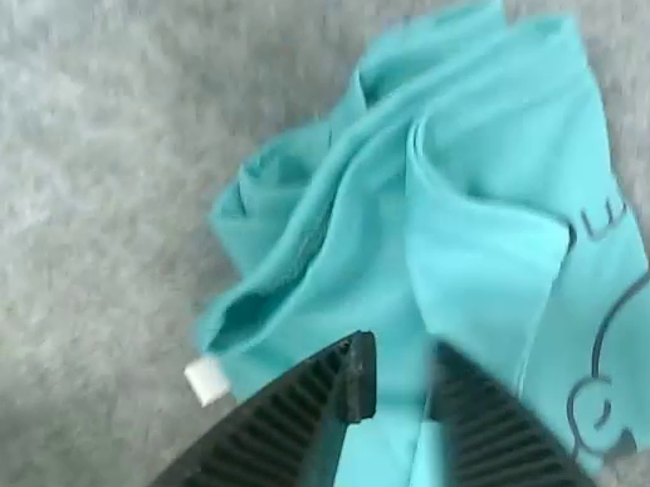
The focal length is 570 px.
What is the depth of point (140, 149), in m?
0.209
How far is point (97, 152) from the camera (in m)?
0.208
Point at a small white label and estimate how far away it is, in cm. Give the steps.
Position in the image: (205, 379)
Endpoints: (196, 359), (217, 399)
Apparent size = √((217 − 196)² + (399 − 359)²) = 45 px
Physical size ≈ 1.8 cm
Distance = focal length × physical size ÷ apparent size = 570 × 1.8 ÷ 45 = 22.8 cm
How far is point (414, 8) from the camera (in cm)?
20.9
